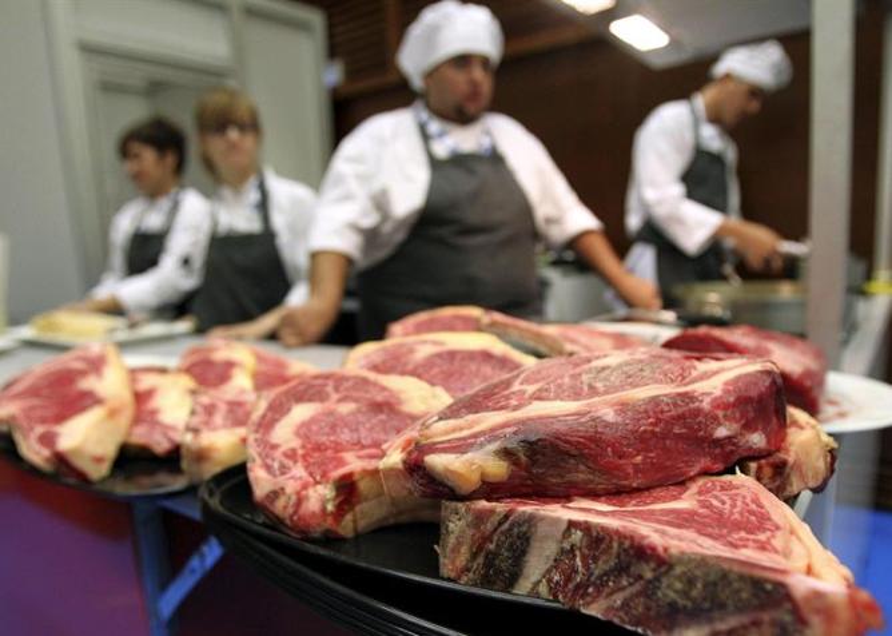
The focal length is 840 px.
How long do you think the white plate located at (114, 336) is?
~0.45 meters
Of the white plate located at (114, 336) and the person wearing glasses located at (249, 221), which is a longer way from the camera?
The person wearing glasses
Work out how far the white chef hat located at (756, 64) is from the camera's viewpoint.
~2.55 meters
